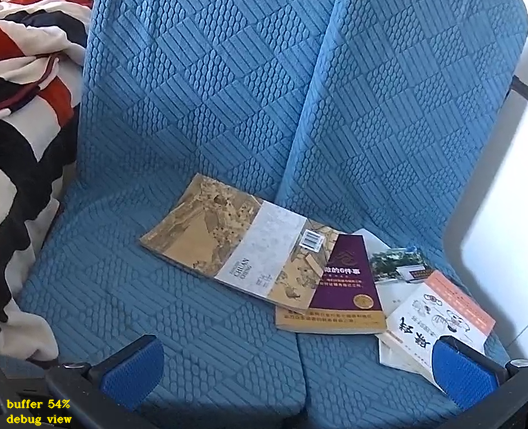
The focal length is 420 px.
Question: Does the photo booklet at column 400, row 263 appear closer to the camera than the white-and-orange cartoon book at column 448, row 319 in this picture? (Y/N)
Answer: N

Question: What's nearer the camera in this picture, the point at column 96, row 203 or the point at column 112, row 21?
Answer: point at column 112, row 21

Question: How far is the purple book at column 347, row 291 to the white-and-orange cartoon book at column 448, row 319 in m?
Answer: 0.180

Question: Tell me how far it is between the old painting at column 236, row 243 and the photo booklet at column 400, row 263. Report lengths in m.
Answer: 0.295

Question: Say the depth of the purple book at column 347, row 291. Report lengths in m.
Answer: 0.600

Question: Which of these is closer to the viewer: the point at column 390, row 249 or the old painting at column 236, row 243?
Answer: old painting at column 236, row 243

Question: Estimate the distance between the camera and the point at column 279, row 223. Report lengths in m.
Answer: 0.669

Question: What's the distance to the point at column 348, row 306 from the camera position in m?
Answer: 0.577

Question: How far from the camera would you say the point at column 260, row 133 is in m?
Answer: 0.654

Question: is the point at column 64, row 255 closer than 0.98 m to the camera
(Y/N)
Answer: Y

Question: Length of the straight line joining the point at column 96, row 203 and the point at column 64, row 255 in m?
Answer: 0.121

